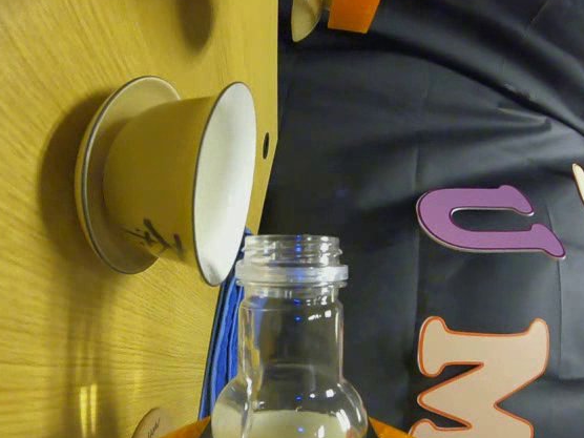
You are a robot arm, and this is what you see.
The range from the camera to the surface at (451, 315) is 58.5 centimetres.
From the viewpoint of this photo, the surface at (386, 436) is 10.2 centimetres away.
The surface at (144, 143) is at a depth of 11.5 centimetres.
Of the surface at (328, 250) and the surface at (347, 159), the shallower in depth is the surface at (328, 250).
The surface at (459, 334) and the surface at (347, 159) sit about 54.0 centimetres from each other.
